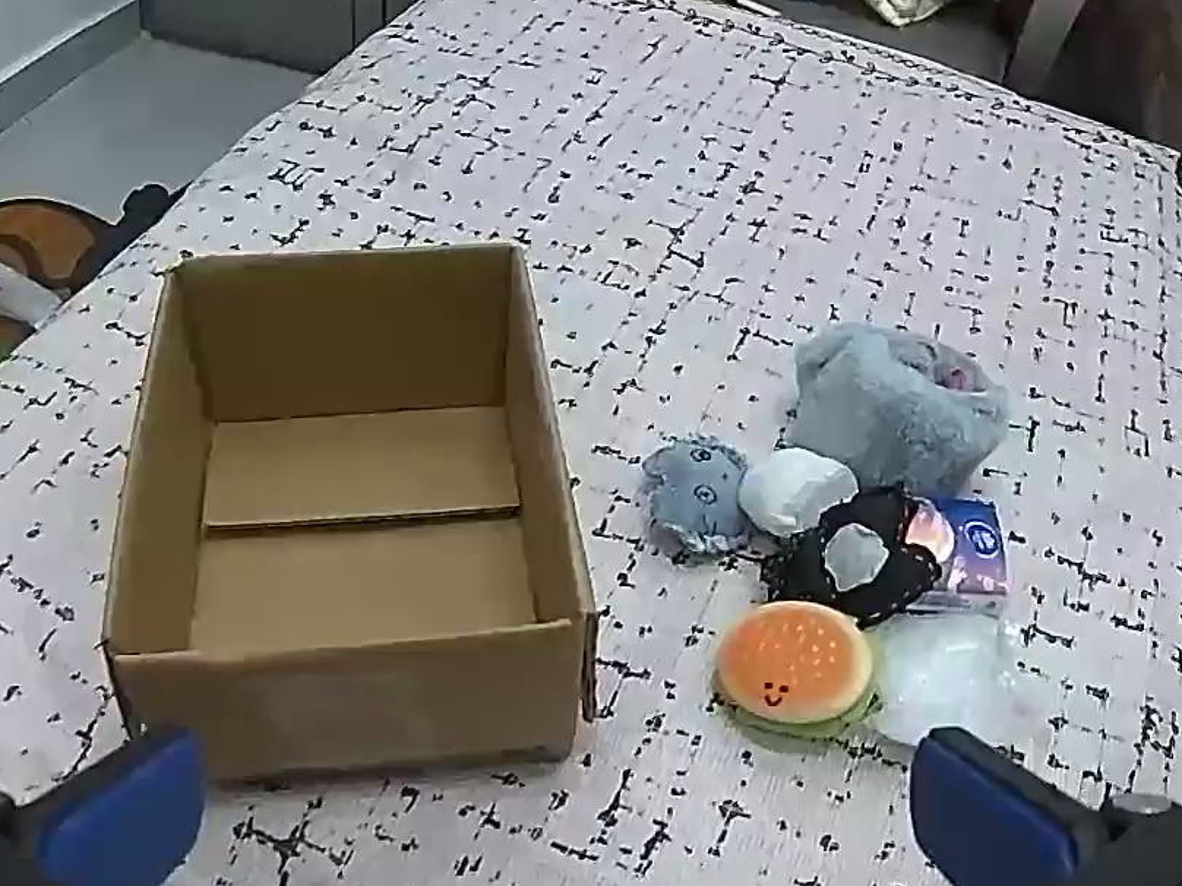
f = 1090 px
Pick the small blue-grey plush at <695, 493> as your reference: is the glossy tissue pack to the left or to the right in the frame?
right
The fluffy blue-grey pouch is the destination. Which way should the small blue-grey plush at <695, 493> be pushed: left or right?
right
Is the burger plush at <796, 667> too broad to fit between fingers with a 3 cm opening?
yes
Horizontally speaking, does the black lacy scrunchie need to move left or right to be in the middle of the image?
left
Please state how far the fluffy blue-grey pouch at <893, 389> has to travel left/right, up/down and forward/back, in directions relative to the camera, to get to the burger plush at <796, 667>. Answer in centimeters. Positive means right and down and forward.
[-5.3, +10.6, -5.3]
